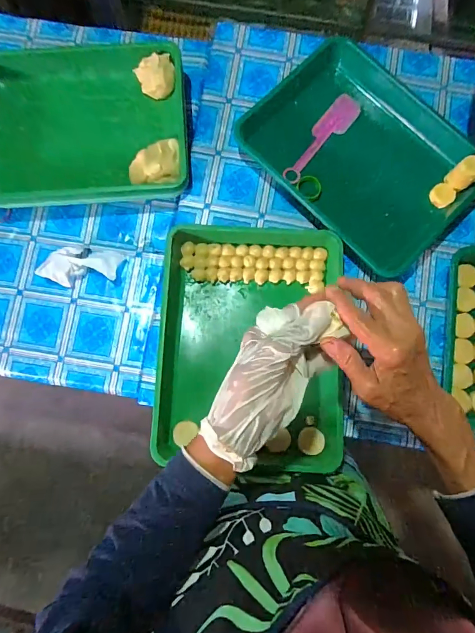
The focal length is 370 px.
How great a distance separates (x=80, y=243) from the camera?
0.643 meters

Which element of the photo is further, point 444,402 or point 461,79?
point 461,79

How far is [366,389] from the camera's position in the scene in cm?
33.9

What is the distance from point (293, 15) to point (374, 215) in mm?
1029

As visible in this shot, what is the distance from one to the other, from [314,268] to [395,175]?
0.233 m

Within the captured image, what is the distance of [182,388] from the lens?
571 mm

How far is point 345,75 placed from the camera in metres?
0.651

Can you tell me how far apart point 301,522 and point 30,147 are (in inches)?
29.82

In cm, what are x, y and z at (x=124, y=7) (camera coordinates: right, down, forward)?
(-38.2, -104.8, 124.3)

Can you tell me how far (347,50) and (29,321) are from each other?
71.9 centimetres

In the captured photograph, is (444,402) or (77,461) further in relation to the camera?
(77,461)

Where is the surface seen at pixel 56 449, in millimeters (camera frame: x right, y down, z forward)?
(-640, 472, 1296)

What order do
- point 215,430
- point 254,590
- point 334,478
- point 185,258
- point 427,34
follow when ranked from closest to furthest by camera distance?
1. point 254,590
2. point 215,430
3. point 334,478
4. point 185,258
5. point 427,34

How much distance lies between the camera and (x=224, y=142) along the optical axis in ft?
2.111

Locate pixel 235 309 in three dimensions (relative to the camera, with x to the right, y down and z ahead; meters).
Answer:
(-0.004, -0.011, 0.603)

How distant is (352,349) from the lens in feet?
1.152

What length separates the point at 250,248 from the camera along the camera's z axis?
1.964 feet

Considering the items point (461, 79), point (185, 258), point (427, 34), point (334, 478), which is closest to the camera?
point (334, 478)

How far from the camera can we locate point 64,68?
70.6cm

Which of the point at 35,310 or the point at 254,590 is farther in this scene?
the point at 35,310

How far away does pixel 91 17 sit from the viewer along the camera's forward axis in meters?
1.229

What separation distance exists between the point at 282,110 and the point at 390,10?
925mm

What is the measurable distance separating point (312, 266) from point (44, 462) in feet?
3.943
